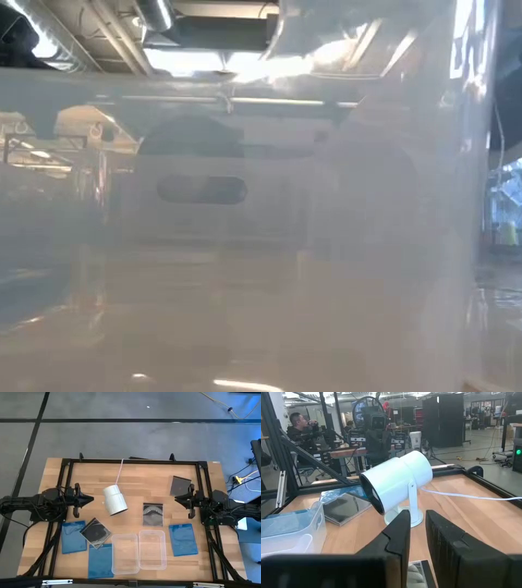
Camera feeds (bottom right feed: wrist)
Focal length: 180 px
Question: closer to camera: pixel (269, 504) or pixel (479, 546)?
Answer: Pixel (479, 546).

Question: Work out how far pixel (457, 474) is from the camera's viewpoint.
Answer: About 79.2 centimeters.

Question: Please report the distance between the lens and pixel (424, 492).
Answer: About 64.3 centimeters.

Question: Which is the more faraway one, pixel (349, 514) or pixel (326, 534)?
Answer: Pixel (349, 514).

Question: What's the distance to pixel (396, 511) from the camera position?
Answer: About 51.2 centimeters.

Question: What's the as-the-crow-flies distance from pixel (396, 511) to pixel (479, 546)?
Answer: About 45.3 centimeters.

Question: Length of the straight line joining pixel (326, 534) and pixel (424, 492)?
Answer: About 35.5 centimeters.

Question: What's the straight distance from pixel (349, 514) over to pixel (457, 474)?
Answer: About 52.1 centimeters.

